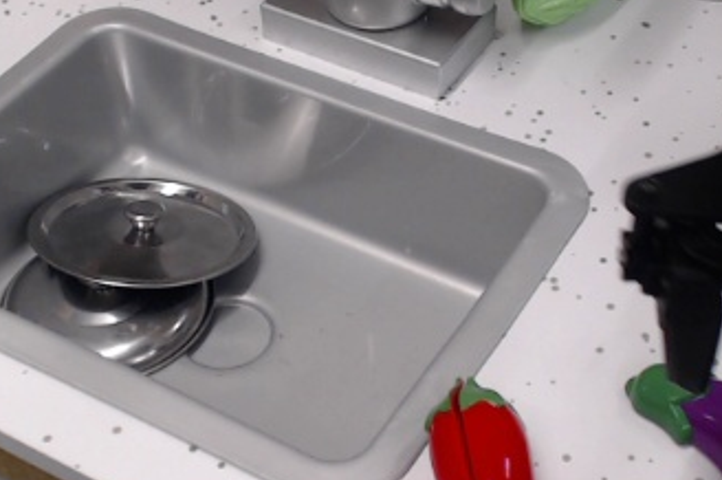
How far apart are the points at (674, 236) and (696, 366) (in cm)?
4.2
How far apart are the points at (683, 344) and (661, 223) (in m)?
0.03
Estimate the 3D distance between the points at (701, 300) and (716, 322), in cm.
1.0
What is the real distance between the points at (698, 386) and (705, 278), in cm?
4.4
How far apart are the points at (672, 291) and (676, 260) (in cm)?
0.8
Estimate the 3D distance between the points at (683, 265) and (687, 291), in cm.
0.7
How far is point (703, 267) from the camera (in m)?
0.33
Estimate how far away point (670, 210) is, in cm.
32.7
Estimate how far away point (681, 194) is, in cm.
33.1
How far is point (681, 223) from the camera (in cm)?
33.9
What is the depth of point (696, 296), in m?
0.34
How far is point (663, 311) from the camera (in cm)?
34.6
